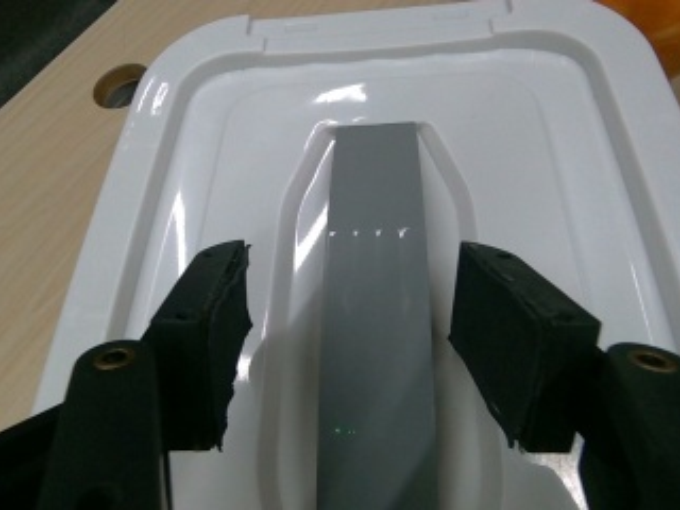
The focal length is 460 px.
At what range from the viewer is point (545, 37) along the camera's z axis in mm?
161

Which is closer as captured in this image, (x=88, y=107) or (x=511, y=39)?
(x=511, y=39)

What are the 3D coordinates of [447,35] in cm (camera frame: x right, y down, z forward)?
(3.7, -7.7, 16.3)

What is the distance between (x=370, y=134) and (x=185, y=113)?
7.0 centimetres

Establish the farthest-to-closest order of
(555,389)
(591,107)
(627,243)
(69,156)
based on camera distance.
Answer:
(69,156), (591,107), (627,243), (555,389)

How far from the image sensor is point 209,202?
14.8cm

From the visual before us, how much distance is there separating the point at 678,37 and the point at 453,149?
177mm

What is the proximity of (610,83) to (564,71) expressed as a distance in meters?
0.017

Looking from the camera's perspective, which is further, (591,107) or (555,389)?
(591,107)

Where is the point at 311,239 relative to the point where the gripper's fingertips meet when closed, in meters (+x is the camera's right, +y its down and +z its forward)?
(-0.011, -0.012, 0.017)

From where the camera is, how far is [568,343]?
6.9 cm

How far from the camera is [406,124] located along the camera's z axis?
14.0cm

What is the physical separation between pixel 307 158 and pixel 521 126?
0.070 meters

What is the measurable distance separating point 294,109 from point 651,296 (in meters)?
0.121

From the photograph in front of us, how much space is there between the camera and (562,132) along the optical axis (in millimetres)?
150

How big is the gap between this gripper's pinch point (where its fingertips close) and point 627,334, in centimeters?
7.3

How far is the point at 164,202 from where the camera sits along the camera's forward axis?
0.147 metres

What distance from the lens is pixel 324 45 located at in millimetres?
165

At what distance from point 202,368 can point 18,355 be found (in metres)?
0.262

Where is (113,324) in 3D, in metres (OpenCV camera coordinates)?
(-0.062, 0.019, 0.122)

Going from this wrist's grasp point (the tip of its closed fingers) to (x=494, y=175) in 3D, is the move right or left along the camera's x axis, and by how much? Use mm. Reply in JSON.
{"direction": "right", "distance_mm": 45}

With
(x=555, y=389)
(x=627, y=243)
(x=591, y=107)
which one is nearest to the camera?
(x=555, y=389)

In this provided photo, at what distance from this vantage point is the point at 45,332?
0.881ft

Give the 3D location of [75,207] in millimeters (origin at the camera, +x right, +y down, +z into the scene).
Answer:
(-185, -33, 310)

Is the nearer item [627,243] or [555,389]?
[555,389]

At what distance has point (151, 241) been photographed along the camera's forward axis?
14.1cm

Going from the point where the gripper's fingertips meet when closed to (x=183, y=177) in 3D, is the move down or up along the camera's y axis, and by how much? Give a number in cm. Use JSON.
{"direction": "up", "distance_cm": 3.4}
